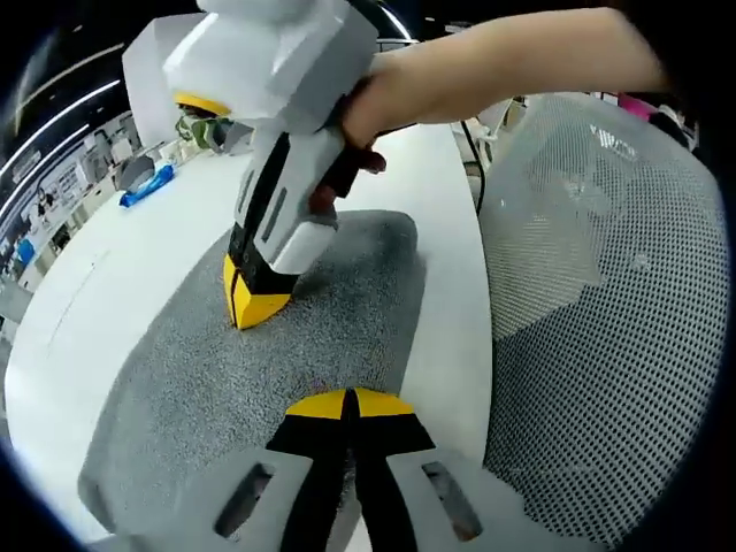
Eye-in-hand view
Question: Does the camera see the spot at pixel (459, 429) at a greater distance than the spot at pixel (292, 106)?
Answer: yes

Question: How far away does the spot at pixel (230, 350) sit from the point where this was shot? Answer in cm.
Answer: 13.3 cm

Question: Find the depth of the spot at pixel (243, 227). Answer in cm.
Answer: 12.6 cm

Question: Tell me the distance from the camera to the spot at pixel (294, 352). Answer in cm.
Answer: 13.1 cm

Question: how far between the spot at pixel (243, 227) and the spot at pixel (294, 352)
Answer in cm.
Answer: 7.8 cm

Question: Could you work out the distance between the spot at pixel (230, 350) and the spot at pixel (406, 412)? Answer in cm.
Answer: 11.1 cm

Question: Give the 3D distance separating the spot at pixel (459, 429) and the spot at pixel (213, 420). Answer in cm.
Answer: 13.7 cm

